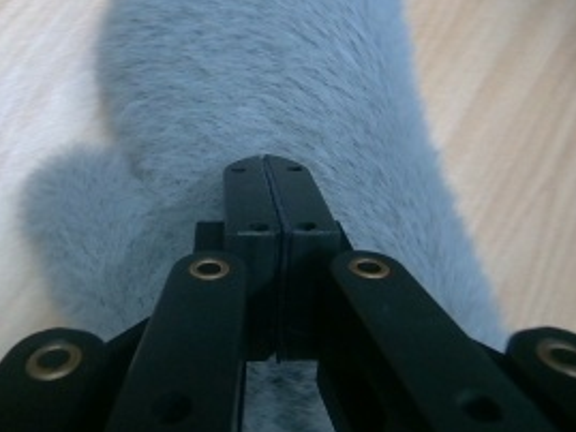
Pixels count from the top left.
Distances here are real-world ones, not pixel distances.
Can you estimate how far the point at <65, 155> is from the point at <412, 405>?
4.0 inches

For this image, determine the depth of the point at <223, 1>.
5.2 inches

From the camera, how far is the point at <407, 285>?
2.9 inches

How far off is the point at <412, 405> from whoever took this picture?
2.1 inches

